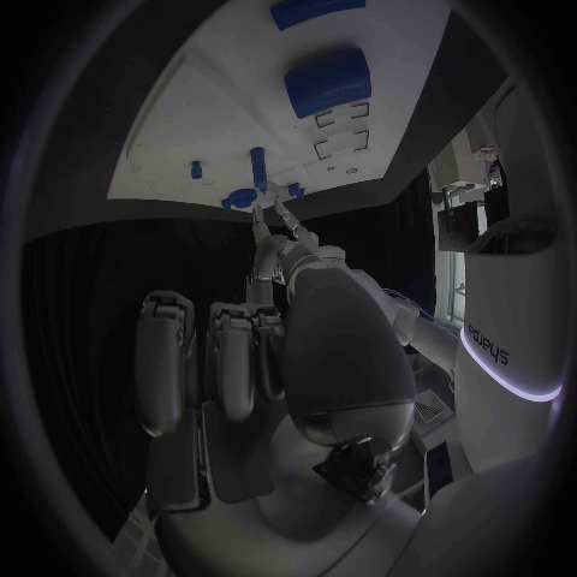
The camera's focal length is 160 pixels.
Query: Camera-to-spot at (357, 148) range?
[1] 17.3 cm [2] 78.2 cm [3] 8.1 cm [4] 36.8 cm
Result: 1
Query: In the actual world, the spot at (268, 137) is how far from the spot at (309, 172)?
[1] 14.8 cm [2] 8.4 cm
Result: 1
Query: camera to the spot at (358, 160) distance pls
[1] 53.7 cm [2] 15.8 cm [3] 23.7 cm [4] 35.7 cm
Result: 3
